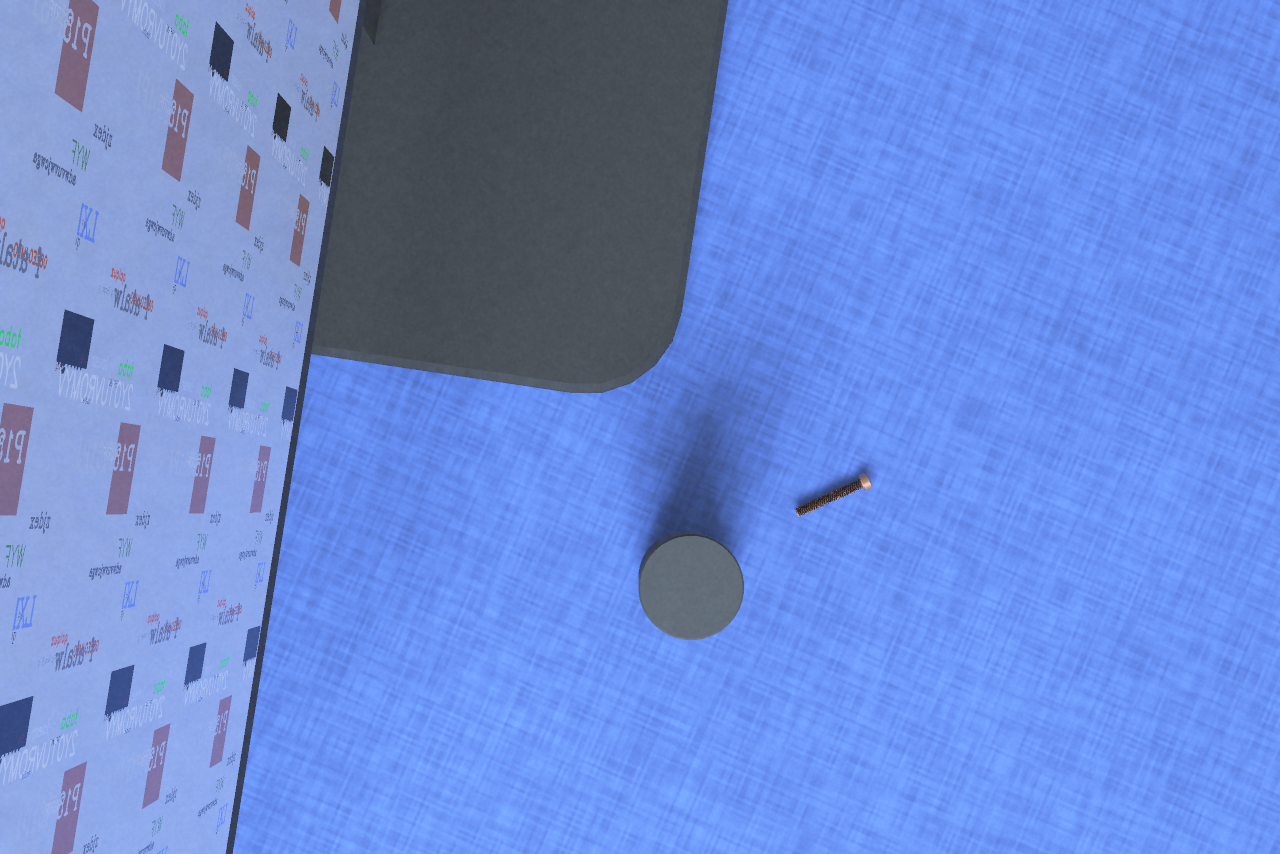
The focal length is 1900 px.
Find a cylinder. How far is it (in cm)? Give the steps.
Location: (690, 585)
Opposite edges: (691, 531), (691, 639)
Apparent size = 639 - 531 = 108 px
Physical size ≈ 2.5 cm
Depth = focal length * physical size / apparent size = 1900 * 2.5 / 108 = 44.0 cm
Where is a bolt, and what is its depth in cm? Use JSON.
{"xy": [835, 495], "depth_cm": 50.4}
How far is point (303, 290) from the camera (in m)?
0.403
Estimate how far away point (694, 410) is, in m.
0.508
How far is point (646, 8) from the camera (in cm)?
50.2
